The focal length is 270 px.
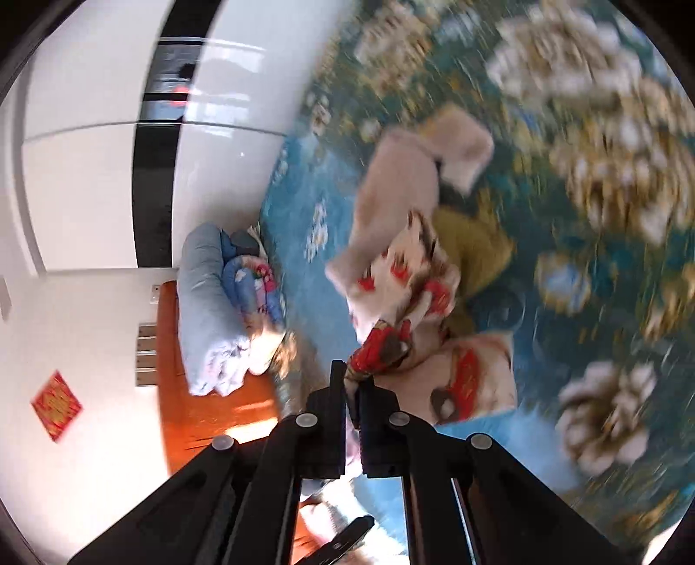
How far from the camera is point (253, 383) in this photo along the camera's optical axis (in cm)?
112.3

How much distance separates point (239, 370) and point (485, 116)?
1.067 m

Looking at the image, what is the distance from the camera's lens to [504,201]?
291 millimetres

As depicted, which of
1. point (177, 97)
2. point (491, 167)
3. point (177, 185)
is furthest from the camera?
point (177, 185)

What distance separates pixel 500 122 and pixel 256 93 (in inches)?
43.44

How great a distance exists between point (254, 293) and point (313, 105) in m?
0.783

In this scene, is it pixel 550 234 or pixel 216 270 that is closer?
pixel 550 234

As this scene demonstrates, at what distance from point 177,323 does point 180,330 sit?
1.057 ft

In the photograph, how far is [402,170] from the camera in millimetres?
365

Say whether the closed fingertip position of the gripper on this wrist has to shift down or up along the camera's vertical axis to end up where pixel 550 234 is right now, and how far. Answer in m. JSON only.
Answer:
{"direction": "up", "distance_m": 0.111}

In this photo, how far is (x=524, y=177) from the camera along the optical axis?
25.9 cm

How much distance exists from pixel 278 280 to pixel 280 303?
101mm

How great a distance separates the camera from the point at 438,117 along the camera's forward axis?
13.39 inches

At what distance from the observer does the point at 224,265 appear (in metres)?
1.063

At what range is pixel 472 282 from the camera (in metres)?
0.316

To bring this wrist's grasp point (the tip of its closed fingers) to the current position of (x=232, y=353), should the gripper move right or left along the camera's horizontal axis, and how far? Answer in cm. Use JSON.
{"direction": "left", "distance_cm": 39.3}

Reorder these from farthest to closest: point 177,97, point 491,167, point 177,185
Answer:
point 177,185 → point 177,97 → point 491,167

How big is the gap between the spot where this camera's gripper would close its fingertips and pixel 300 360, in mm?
801

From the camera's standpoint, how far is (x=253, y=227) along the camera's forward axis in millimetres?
1424

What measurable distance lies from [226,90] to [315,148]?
2.013 ft

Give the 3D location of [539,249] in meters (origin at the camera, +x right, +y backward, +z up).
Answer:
(0.232, -0.256, 0.058)

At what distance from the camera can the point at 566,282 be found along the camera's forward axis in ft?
0.743

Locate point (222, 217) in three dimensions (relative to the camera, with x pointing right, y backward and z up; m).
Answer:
(-0.681, -1.314, 0.442)

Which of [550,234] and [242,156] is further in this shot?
[242,156]

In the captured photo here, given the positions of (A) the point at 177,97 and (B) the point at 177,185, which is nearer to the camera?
(A) the point at 177,97

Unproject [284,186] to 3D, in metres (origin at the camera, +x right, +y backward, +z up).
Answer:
(-0.256, -1.026, 0.463)

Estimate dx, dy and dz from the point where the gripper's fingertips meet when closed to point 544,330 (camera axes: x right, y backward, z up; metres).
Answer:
(0.235, -0.123, -0.003)
